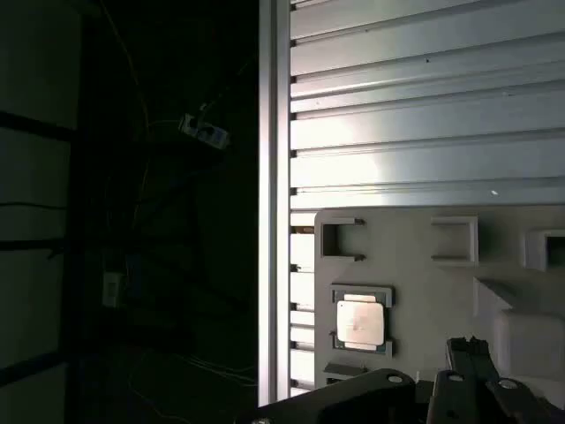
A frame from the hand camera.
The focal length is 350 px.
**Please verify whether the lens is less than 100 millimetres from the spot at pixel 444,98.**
nope

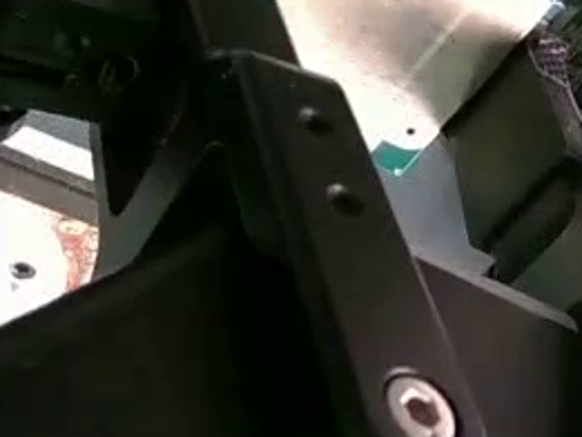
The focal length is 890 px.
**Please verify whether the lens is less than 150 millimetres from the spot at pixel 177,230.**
yep

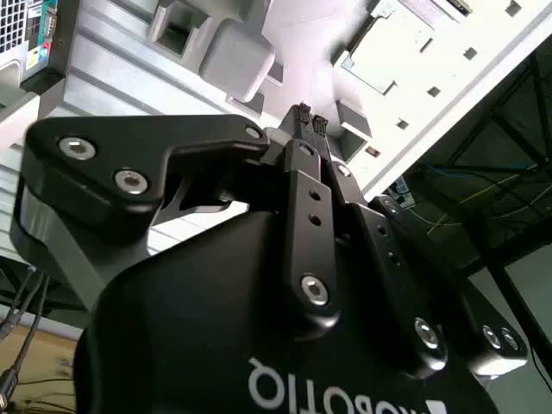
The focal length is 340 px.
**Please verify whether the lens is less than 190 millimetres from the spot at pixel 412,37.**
nope

